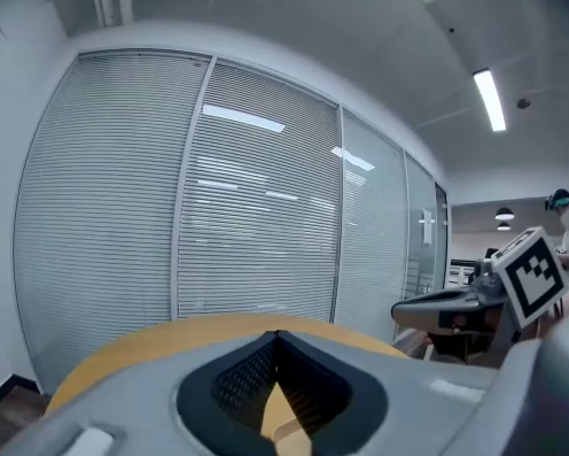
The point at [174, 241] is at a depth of 78.2 centimetres.
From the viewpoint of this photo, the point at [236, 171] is 96.6 centimetres away.
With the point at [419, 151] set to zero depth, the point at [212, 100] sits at -125.6 centimetres.
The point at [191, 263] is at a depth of 81.6 centimetres.
